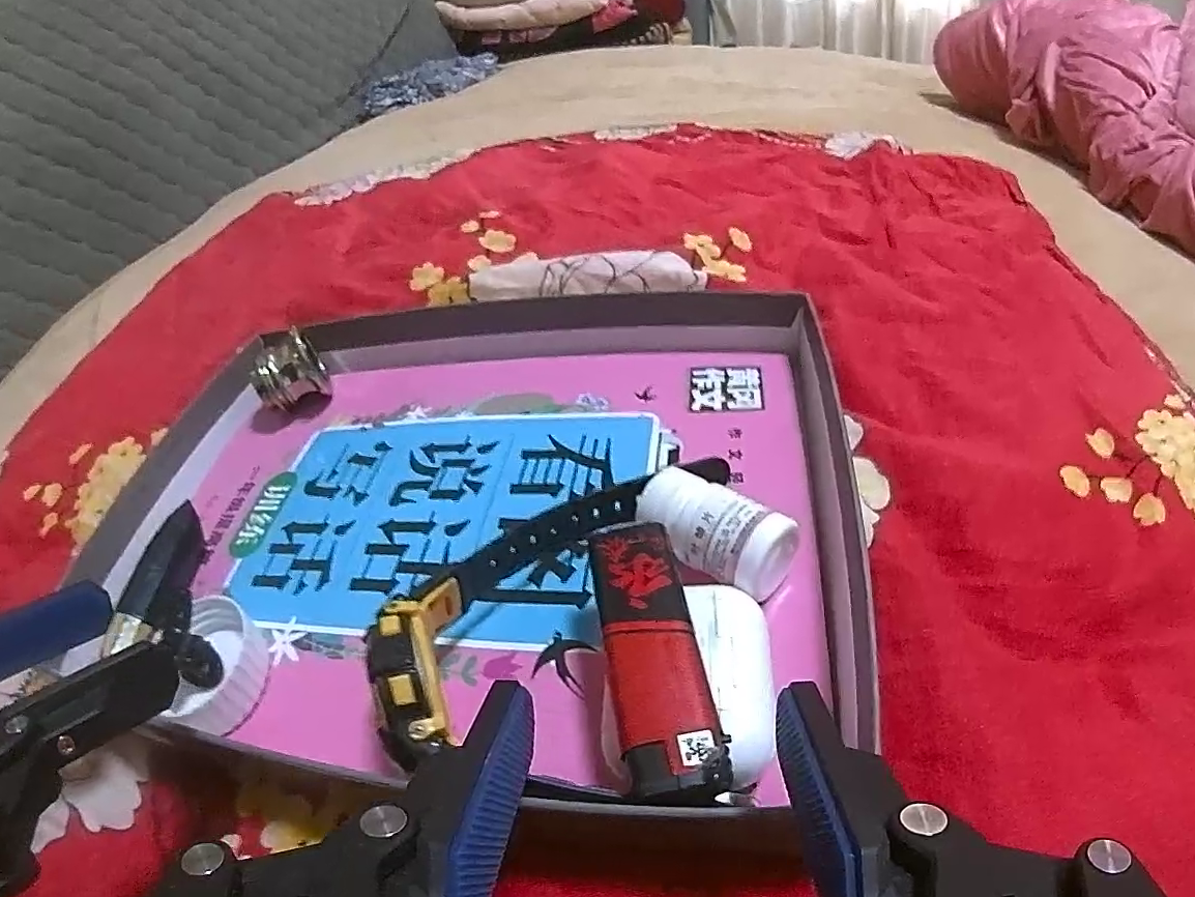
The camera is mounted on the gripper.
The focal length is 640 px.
**Is the red-and-black lighter or the small white bottle at column 725, row 533 the nearer one? Reply in plain English.**
Closer: the red-and-black lighter

**How wide do my fingers need to spread to hold the red-and-black lighter? Reply in plain English.**
Around 2.2 centimetres across.

